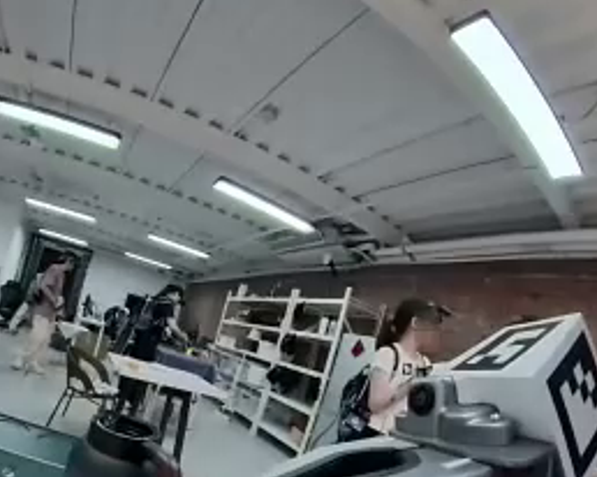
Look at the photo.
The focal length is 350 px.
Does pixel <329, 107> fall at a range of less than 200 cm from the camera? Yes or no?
no

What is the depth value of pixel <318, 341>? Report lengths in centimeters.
Its depth is about 404.5 cm.

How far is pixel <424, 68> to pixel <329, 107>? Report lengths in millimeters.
Just about 745 mm.

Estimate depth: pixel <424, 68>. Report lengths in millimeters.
The depth is 2175 mm.

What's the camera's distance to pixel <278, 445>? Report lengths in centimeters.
Roughly 365.9 cm.

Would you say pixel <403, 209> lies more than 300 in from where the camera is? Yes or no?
no

